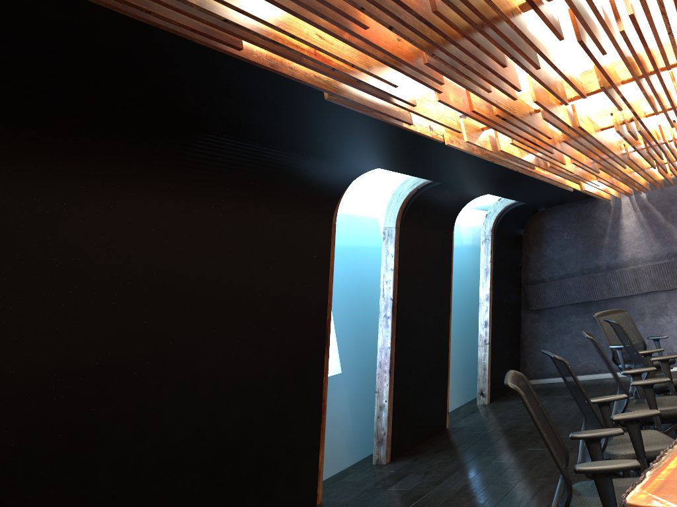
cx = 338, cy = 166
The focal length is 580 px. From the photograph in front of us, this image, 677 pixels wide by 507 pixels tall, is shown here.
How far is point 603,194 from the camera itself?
956 centimetres

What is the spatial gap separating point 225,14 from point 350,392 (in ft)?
20.0

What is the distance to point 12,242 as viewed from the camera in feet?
10.8

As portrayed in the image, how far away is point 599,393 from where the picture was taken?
874 cm

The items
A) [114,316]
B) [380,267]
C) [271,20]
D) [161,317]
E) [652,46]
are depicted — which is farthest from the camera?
[380,267]

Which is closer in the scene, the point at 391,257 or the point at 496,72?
the point at 496,72

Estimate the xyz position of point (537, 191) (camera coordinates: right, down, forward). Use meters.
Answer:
(2.96, 0.37, 8.62)

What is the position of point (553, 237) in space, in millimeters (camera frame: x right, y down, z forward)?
(3975, 1324, 10743)

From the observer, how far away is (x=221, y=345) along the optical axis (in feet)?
15.1

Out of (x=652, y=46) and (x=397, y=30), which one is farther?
(x=652, y=46)

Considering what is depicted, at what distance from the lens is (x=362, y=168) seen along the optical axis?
5573 millimetres

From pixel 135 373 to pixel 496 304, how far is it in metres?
7.18

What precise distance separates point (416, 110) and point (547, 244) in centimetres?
790

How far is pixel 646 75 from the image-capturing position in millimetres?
3923

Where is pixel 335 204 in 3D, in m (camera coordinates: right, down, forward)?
(-0.03, 0.39, 5.87)

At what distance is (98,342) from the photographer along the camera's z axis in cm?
373

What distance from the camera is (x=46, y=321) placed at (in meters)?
3.46

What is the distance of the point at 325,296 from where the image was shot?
577cm

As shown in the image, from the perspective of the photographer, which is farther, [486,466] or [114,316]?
[486,466]

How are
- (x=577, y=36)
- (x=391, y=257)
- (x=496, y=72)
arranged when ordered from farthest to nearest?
1. (x=391, y=257)
2. (x=496, y=72)
3. (x=577, y=36)

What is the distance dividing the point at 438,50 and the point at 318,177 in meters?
2.48

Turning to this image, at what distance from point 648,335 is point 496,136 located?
653 centimetres

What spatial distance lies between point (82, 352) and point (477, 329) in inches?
346
